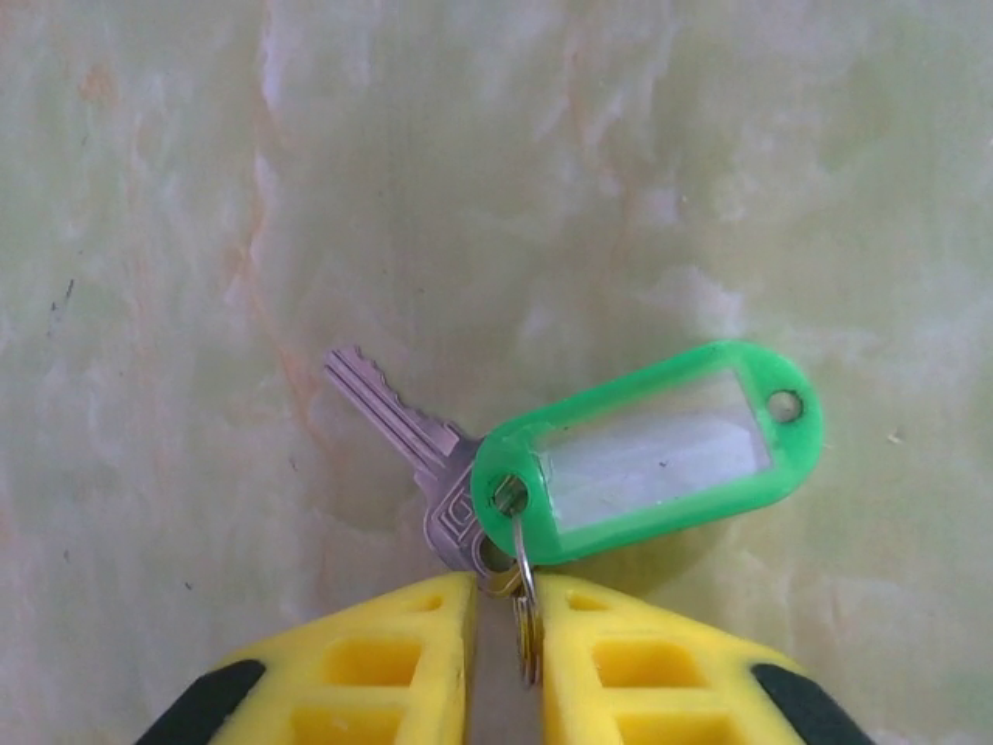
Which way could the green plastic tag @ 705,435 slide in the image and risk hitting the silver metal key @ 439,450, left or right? left
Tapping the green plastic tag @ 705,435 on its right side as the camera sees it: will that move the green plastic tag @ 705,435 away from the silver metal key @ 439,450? no
